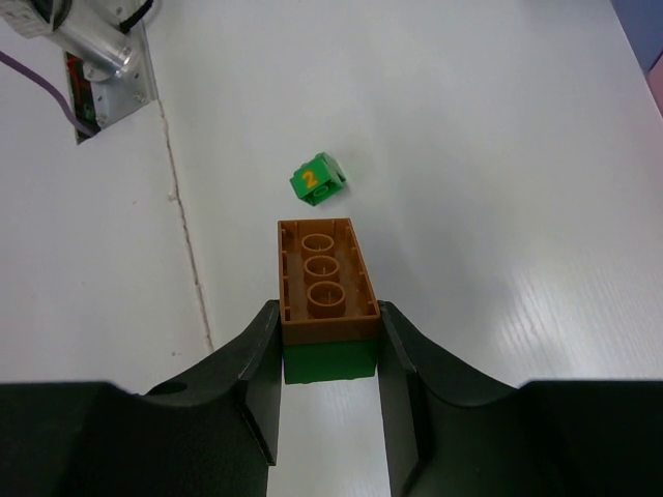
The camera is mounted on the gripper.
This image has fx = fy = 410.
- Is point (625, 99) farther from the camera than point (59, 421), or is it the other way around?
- point (625, 99)
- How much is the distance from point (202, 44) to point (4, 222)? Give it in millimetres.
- 359 millimetres
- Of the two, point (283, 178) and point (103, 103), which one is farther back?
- point (103, 103)
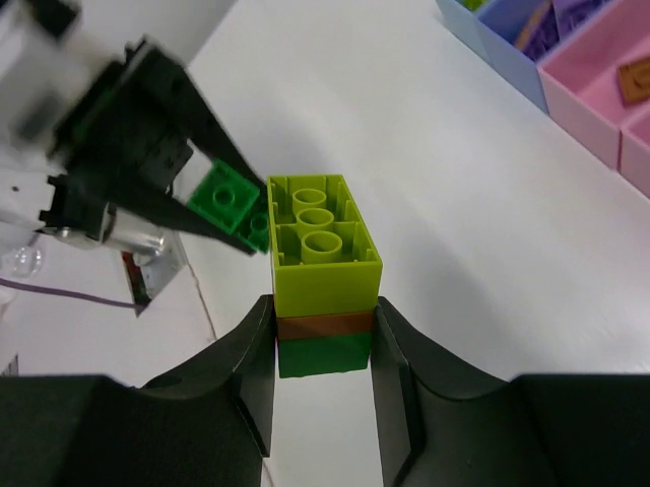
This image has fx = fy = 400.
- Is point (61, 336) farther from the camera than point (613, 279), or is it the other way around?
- point (61, 336)
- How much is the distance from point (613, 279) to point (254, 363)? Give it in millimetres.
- 296 millimetres
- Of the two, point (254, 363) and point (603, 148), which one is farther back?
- point (603, 148)
